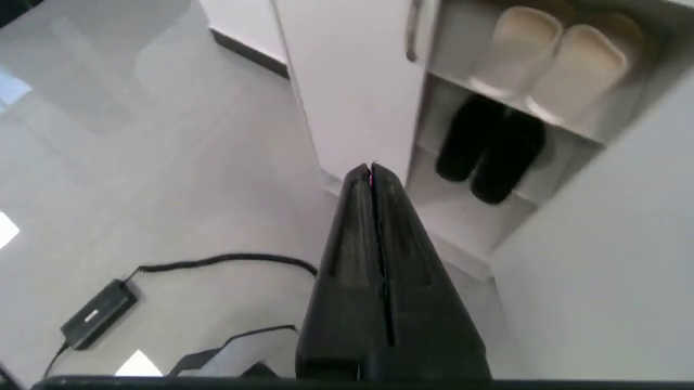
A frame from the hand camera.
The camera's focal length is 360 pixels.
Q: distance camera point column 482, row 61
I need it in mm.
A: 542mm
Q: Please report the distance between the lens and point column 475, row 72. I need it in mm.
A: 542mm
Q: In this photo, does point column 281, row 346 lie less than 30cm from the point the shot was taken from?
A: No
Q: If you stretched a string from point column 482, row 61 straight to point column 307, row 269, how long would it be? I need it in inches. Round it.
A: 29in
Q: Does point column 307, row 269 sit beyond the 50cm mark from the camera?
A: Yes
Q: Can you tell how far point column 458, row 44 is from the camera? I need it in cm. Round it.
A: 56cm
